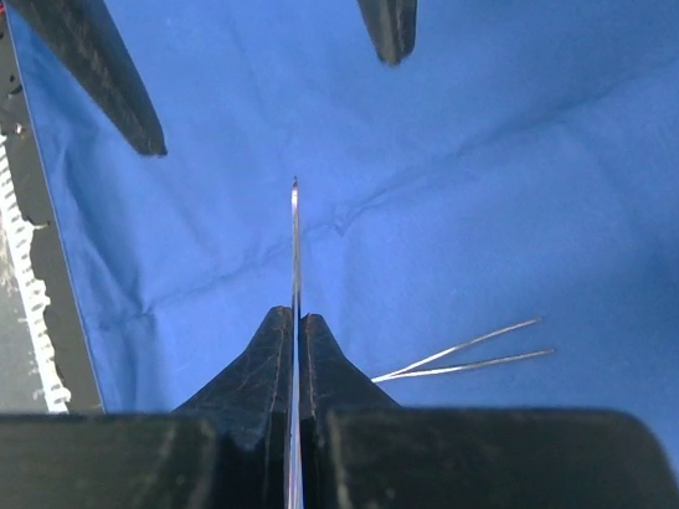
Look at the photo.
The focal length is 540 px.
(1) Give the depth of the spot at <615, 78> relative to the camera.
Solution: 0.251 meters.
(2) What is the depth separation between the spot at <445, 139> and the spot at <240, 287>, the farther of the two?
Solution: 0.049 meters.
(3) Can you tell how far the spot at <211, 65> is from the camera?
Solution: 0.343 meters.
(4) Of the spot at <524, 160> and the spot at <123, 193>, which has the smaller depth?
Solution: The spot at <524, 160>.
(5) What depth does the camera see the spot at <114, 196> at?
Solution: 0.373 meters.
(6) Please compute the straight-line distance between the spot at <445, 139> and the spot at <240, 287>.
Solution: 0.149 meters.
